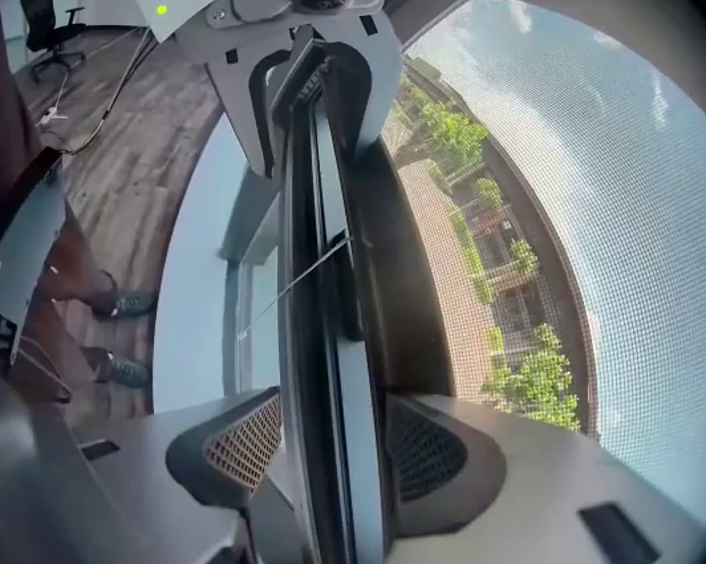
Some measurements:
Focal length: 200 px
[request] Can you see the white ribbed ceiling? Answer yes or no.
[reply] no
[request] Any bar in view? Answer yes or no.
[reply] yes
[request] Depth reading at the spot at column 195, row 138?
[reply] 101.4 cm
